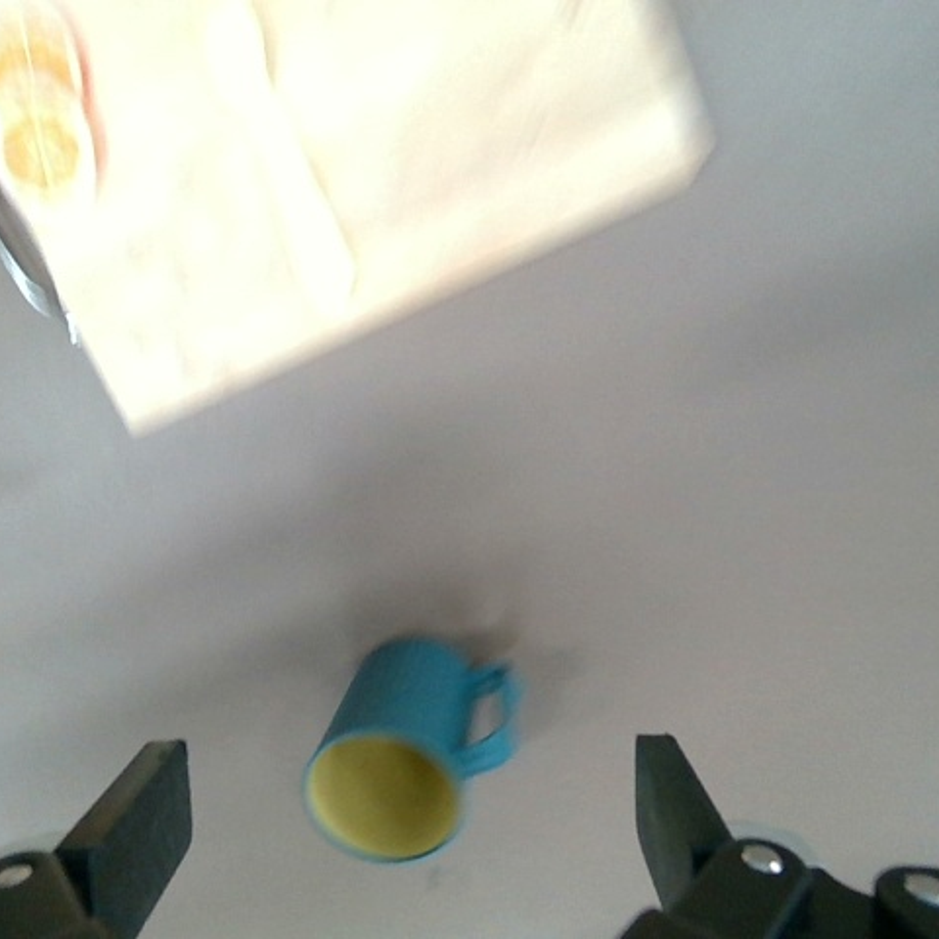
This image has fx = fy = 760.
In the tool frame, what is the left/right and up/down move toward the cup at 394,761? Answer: left 0.021 m, down 0.108 m
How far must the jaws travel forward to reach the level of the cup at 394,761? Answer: about 0.201 m
